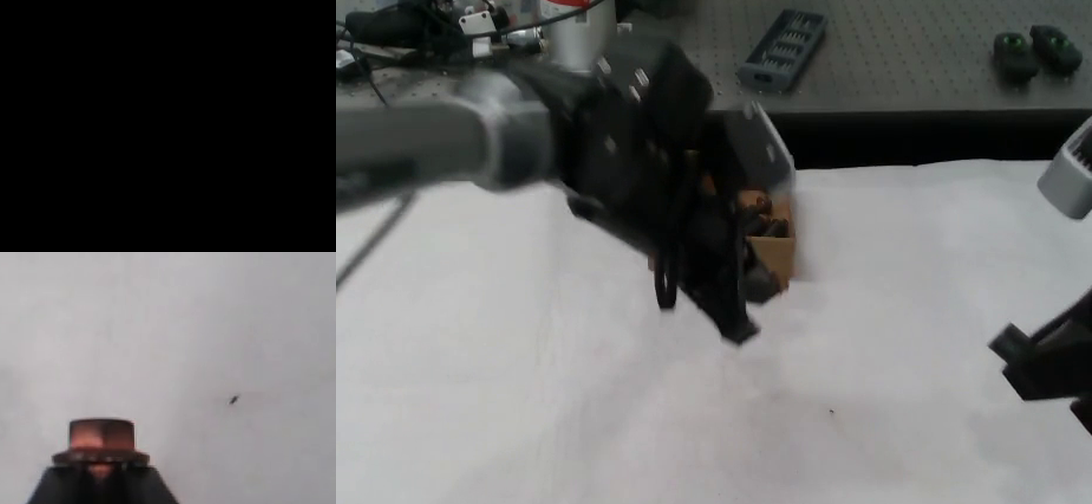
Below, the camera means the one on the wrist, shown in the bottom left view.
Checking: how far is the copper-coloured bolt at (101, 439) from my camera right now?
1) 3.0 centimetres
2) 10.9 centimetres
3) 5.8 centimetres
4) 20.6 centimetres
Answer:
2
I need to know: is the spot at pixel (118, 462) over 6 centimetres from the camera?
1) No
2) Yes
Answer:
2
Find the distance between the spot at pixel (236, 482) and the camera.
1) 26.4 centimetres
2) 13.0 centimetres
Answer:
1
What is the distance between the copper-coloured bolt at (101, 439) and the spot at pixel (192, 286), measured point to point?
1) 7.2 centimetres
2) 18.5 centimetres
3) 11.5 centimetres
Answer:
2
